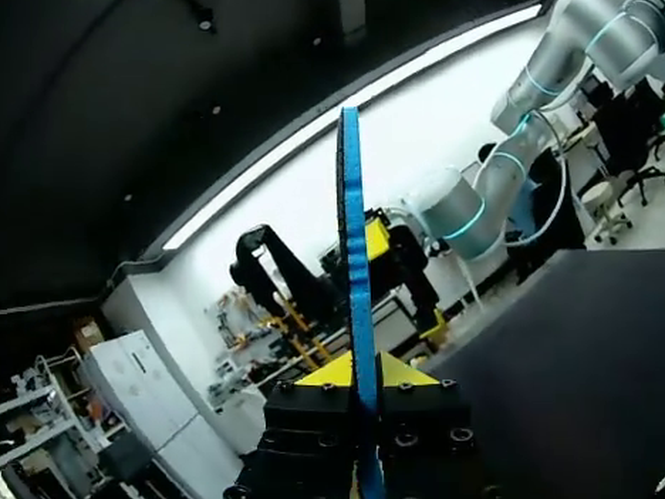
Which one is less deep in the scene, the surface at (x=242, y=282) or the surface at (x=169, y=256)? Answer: the surface at (x=242, y=282)
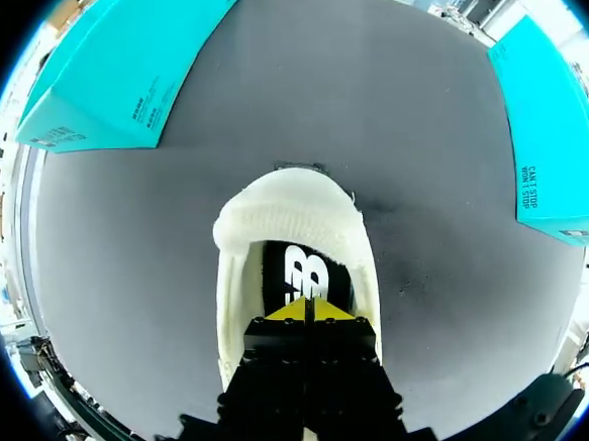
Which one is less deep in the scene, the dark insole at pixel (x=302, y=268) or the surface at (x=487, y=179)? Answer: the dark insole at pixel (x=302, y=268)
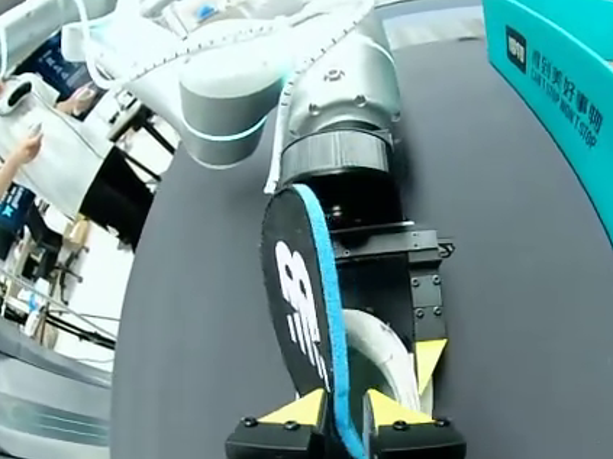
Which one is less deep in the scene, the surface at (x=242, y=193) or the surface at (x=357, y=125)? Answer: the surface at (x=357, y=125)
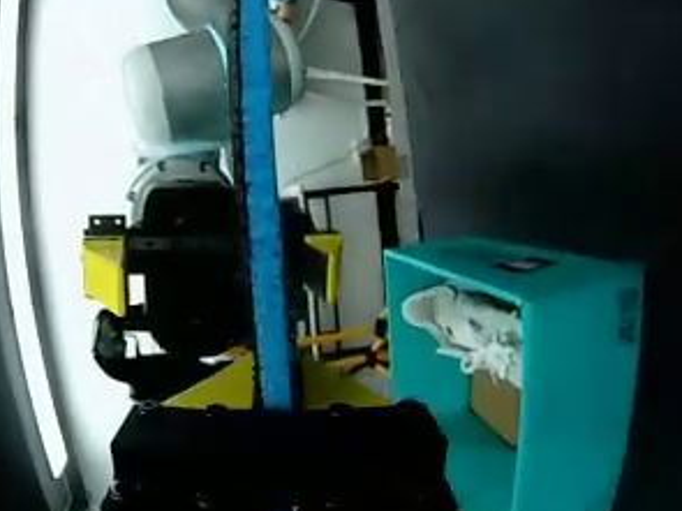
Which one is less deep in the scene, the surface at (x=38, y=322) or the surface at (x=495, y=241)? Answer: the surface at (x=495, y=241)
